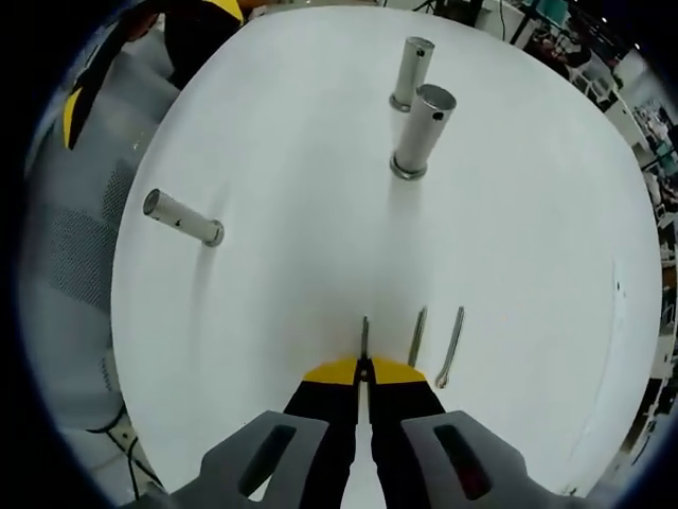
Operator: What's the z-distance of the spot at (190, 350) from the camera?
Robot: approximately 4.7 in
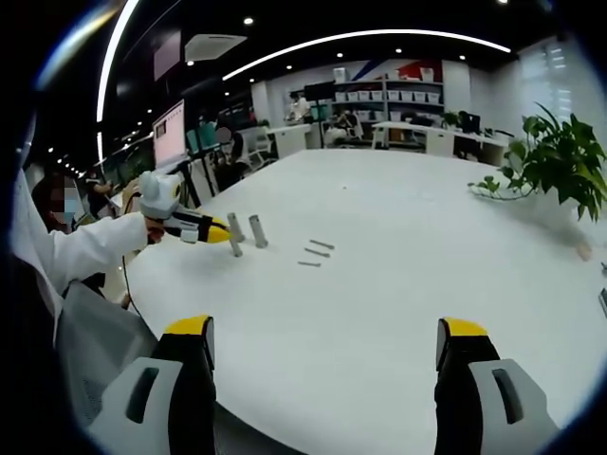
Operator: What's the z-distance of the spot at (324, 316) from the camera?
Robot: approximately 9.8 in
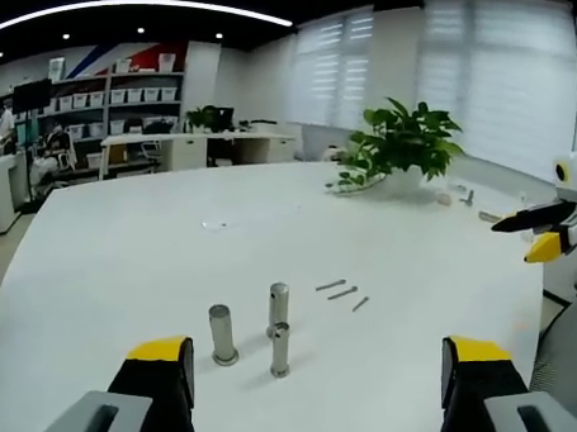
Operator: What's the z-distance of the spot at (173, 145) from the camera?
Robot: approximately 108.1 in
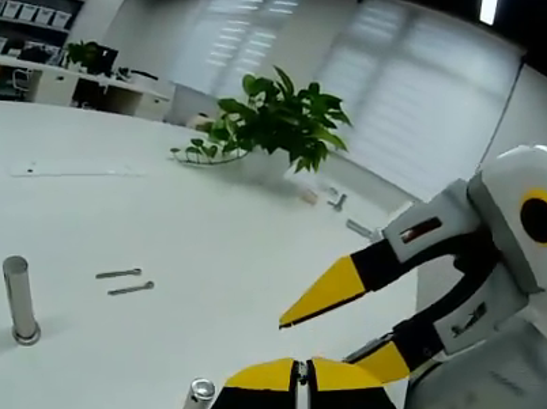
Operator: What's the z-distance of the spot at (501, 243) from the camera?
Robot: approximately 4.7 in
